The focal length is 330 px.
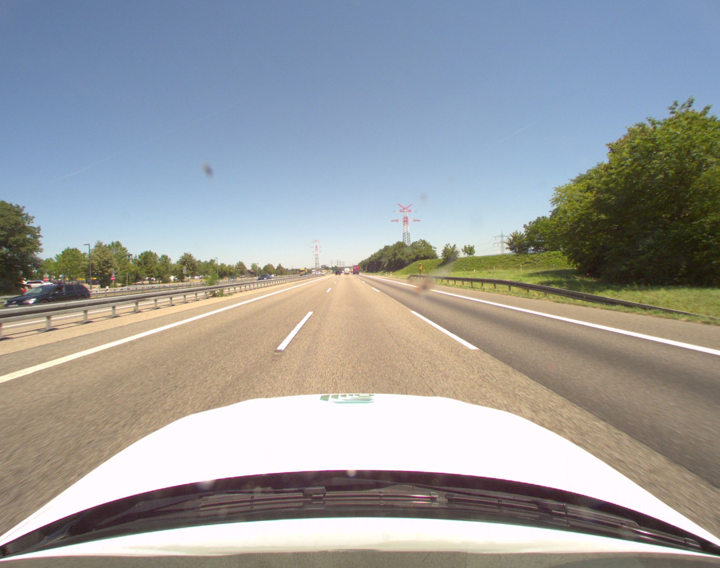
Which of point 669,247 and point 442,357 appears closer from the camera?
point 442,357

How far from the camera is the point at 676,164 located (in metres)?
15.3

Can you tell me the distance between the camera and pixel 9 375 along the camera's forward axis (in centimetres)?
485

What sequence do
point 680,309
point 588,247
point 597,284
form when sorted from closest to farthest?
point 680,309 < point 597,284 < point 588,247

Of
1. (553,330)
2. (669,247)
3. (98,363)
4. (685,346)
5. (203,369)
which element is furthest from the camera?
(669,247)

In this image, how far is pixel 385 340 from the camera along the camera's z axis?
7.28 m

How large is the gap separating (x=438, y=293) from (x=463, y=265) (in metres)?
58.6

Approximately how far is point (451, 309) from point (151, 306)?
14.0 meters

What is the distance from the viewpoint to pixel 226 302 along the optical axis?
16686 mm

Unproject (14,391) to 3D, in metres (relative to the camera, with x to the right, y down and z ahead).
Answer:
(-4.52, 1.38, 4.18)

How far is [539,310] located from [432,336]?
6358 millimetres

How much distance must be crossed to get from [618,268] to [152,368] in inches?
869

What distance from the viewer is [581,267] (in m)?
26.0

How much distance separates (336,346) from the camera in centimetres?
667

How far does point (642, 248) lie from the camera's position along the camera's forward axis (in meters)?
17.2

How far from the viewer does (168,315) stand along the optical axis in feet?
38.6

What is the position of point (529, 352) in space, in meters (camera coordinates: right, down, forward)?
(2.95, 1.19, 6.12)

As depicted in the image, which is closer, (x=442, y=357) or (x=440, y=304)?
(x=442, y=357)

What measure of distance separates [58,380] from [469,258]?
79.7 m

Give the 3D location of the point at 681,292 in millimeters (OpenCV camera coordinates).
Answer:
(12765, 297, 14072)

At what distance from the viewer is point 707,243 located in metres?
15.6

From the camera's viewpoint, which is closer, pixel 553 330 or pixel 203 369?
pixel 203 369

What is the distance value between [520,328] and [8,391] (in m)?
9.51
